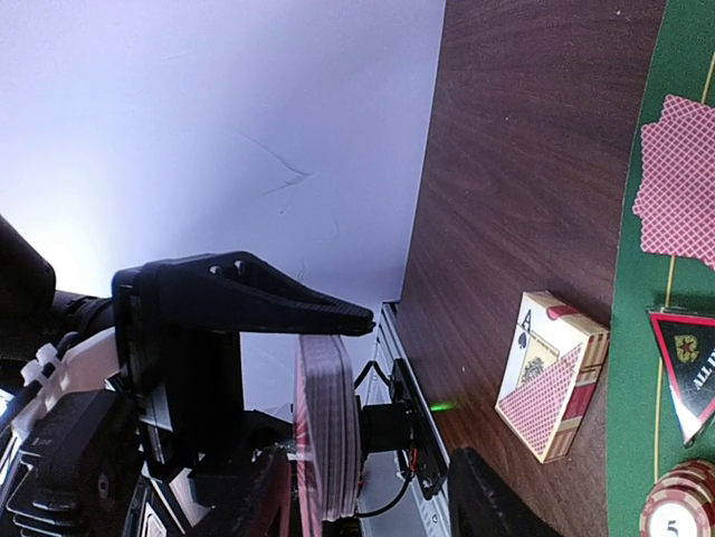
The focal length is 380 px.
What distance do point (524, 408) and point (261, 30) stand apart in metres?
0.482

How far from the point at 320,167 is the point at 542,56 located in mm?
334

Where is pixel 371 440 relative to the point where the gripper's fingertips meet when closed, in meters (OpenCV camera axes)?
(0.008, 0.154, 0.330)

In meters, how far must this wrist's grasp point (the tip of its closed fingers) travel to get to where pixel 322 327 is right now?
0.057

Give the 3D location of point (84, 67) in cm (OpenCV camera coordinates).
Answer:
(-37.5, -26.6, 36.5)

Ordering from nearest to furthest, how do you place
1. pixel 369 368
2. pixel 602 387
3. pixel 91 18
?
pixel 602 387 → pixel 91 18 → pixel 369 368

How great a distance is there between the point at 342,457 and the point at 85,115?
0.547 meters

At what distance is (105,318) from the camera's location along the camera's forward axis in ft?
0.498

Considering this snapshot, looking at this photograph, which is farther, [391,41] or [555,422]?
[391,41]

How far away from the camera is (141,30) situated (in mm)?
364

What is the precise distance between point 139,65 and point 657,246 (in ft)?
1.820

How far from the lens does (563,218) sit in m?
0.216

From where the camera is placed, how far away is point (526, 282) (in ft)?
0.838

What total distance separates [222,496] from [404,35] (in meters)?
0.496

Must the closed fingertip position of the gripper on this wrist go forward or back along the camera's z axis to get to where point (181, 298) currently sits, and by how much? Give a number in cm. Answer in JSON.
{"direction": "forward", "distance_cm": 3.5}

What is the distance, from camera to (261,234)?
0.535 meters

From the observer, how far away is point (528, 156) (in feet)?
0.816

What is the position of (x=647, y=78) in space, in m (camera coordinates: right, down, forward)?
(0.142, -0.093, 0.136)

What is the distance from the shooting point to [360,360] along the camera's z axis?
0.690 meters

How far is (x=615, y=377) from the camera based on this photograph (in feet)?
0.544

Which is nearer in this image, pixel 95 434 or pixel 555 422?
pixel 95 434

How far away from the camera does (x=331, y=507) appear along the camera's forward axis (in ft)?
0.359

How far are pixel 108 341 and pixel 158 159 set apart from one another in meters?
0.413

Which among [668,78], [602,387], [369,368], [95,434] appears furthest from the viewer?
[369,368]

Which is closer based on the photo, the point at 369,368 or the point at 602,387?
the point at 602,387

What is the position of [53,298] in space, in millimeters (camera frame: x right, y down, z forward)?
(-157, 16, 147)

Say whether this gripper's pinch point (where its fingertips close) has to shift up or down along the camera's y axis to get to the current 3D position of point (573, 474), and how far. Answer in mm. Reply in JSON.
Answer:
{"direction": "down", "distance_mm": 76}
